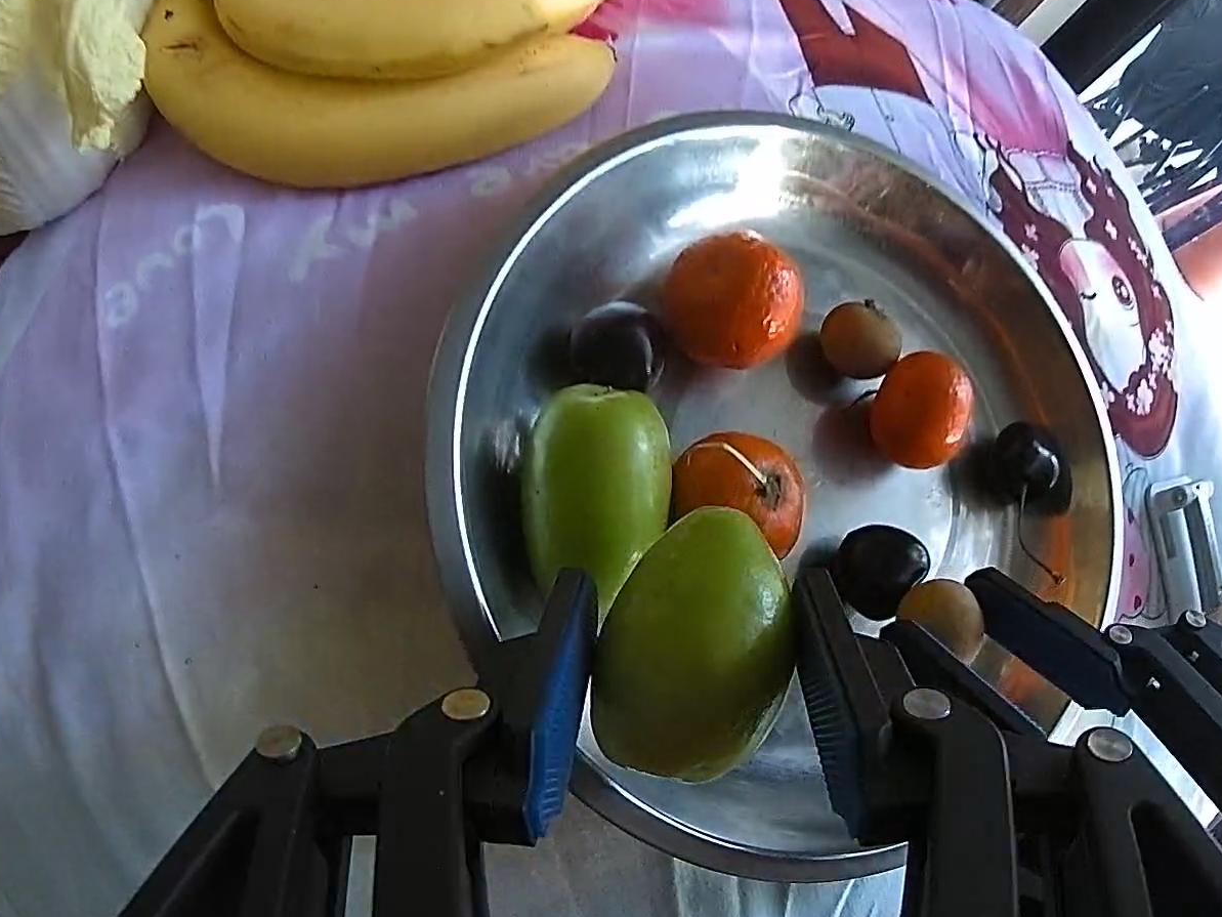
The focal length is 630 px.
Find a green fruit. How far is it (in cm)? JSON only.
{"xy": [692, 659], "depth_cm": 9.8}
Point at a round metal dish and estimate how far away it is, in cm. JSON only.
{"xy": [864, 219], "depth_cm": 21.5}
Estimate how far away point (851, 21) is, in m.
0.285
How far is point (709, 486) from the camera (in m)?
0.148
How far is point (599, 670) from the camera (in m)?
0.104
